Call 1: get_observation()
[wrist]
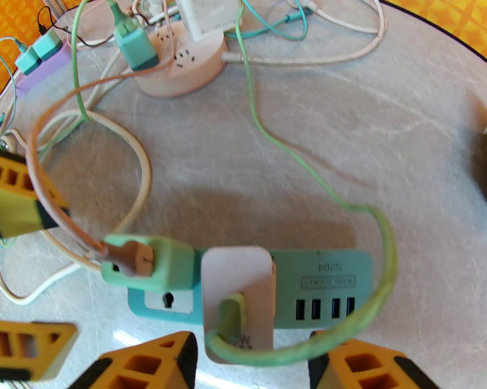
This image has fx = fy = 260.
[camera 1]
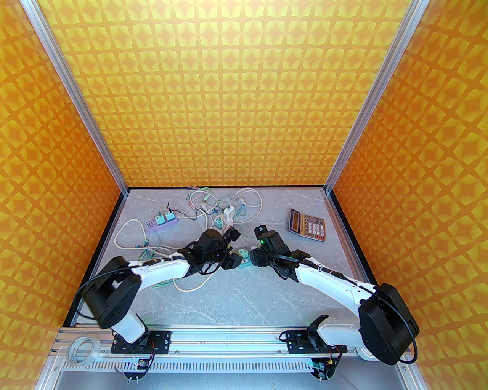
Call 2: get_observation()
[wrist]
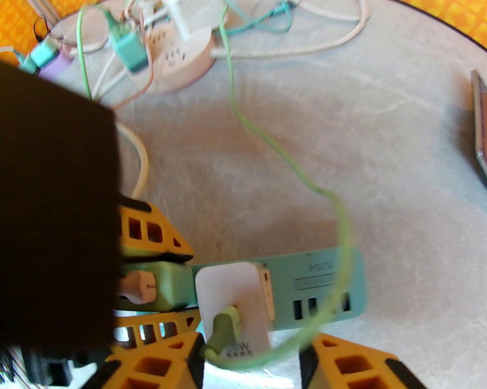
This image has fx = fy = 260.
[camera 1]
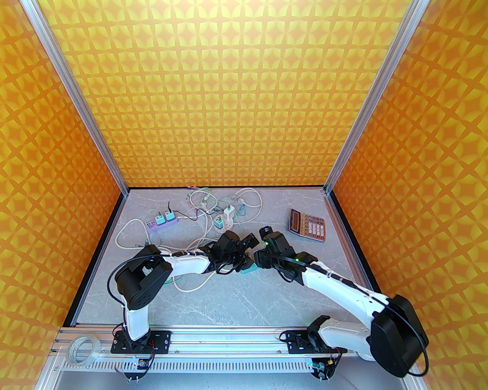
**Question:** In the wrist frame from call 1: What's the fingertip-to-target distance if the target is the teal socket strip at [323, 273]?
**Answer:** 6.7 cm.

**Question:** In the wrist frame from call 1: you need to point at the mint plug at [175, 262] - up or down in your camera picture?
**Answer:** Up.

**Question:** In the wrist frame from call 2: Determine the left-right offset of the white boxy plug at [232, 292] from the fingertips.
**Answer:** 0.8 cm to the left.

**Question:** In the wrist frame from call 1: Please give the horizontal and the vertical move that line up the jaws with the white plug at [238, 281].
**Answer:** 0.5 cm to the left; 1.6 cm up.

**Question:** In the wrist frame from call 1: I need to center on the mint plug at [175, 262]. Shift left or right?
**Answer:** Left.

